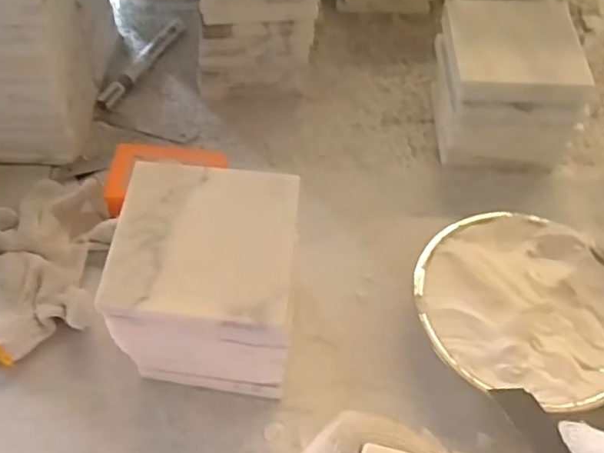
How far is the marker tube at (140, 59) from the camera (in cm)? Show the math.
Endpoints: (181, 20), (100, 108)
Real size ~ 12.2 cm
Size in the image = sqrt((181 - 100)**2 + (108 - 20)**2) = 120 px
Focal length ~ 600 px
Distance = focal length * real size / size in the image = 600 * 12.2 / 120 = 61.0 cm
